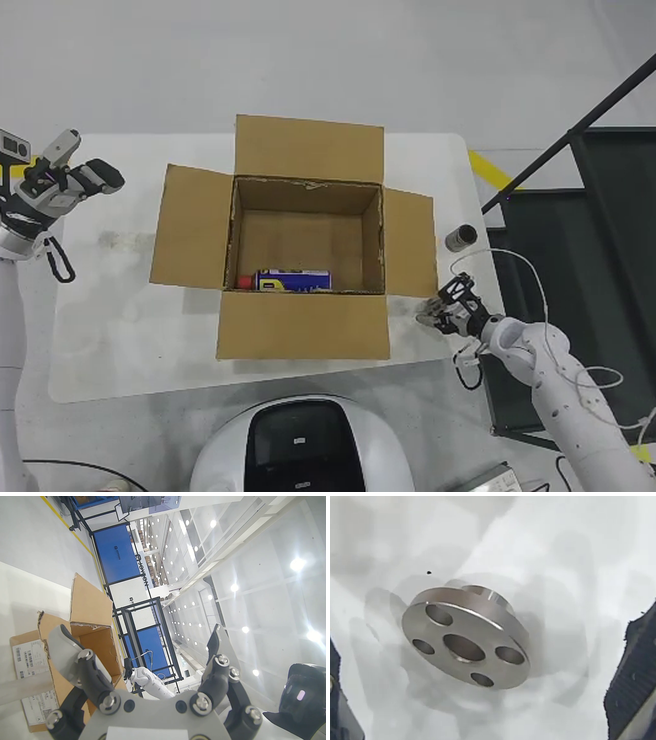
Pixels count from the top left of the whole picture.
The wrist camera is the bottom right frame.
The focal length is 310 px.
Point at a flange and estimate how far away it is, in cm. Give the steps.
Position in the image: (467, 646)
Edge pixels: (413, 599), (529, 665)
Span in pixels = √((529 - 413)² + (665 - 599)²) = 133 px
Physical span ≈ 5.4 cm
Distance from the camera = focal length × physical span / span in pixels = 310 × 5.4 / 133 = 12.6 cm
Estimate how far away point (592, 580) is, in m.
0.152
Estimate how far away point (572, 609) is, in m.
0.153
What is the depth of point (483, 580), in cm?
15.5
